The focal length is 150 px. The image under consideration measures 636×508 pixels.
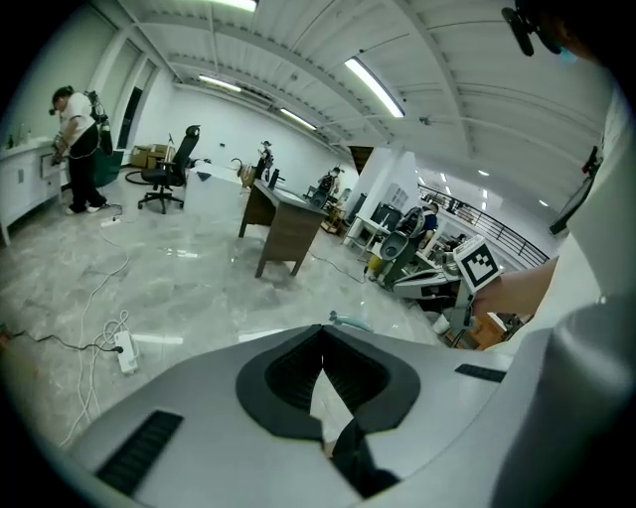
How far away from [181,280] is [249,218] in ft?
3.65

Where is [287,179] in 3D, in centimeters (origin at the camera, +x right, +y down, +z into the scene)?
(-118.6, -283.5, 537.1)

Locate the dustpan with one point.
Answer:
(350,320)

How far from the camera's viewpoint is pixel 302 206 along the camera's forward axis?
134.6 cm

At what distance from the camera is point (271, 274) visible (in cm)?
176.3

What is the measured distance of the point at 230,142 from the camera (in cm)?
372.2

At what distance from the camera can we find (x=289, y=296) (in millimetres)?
1576

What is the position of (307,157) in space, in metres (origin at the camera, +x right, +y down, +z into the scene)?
(-0.431, -3.749, 5.298)

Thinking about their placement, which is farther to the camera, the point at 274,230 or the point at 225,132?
the point at 225,132

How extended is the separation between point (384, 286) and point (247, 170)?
507.3 centimetres

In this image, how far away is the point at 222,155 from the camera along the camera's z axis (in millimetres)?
3818

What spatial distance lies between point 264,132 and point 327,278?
5198 mm

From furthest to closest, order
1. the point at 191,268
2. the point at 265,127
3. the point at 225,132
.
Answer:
the point at 265,127 → the point at 225,132 → the point at 191,268

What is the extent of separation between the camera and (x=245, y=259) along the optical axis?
174.1cm

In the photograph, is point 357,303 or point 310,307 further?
point 357,303

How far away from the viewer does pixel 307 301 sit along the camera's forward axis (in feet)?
5.35

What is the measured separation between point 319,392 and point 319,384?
5.8cm

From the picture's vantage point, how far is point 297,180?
18.356 ft
